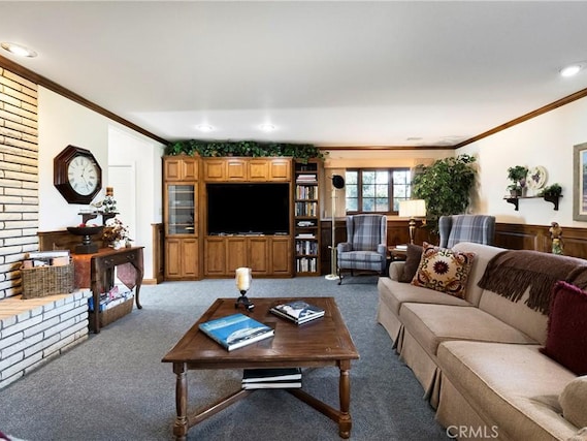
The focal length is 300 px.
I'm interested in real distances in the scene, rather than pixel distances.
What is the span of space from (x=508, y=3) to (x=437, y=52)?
1.78 ft

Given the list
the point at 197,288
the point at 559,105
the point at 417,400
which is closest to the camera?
the point at 417,400

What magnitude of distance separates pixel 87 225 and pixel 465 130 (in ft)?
16.2

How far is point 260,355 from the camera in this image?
4.67 ft

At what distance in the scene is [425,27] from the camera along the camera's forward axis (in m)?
1.85

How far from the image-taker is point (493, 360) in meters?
1.33

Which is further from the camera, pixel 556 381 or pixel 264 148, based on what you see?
pixel 264 148

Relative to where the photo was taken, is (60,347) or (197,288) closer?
(60,347)

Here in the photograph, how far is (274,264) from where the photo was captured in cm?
502

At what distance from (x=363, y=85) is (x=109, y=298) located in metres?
3.33

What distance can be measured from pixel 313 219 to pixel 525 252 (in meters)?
3.41

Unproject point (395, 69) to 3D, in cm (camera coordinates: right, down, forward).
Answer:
(85, -125, 243)

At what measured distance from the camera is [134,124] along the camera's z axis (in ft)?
13.4

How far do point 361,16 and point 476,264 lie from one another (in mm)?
2054

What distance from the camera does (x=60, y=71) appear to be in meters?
2.61

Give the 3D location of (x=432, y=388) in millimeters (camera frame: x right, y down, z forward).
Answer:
(828, 997, 1725)

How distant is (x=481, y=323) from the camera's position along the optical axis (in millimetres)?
1801

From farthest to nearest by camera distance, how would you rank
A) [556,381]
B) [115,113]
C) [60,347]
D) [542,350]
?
[115,113]
[60,347]
[542,350]
[556,381]

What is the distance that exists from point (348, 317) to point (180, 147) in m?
3.77

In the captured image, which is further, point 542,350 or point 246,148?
point 246,148

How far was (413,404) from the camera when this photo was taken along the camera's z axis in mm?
1733

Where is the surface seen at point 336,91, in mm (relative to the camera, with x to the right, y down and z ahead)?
(431, -1263, 2901)

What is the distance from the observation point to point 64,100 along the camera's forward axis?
301 centimetres
